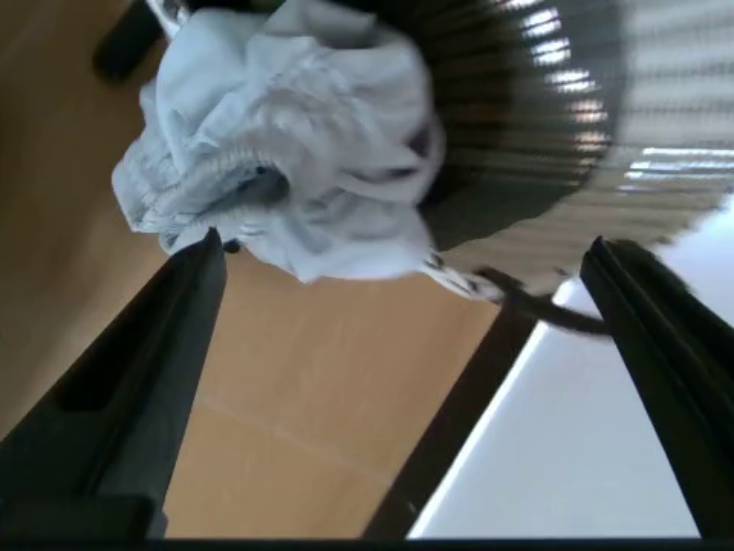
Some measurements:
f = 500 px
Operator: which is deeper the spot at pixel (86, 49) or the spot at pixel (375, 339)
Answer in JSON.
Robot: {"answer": "spot at pixel (375, 339)"}
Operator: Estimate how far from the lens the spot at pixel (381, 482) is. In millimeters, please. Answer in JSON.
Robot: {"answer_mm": 901}
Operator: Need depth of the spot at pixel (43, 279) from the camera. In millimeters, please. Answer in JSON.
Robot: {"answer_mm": 595}
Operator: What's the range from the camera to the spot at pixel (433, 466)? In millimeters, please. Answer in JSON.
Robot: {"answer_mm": 934}
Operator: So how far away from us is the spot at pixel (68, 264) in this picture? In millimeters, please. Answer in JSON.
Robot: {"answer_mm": 603}
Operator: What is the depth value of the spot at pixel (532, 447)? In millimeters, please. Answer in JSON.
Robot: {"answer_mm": 810}
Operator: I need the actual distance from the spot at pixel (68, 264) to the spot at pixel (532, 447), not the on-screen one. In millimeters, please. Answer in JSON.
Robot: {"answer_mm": 728}
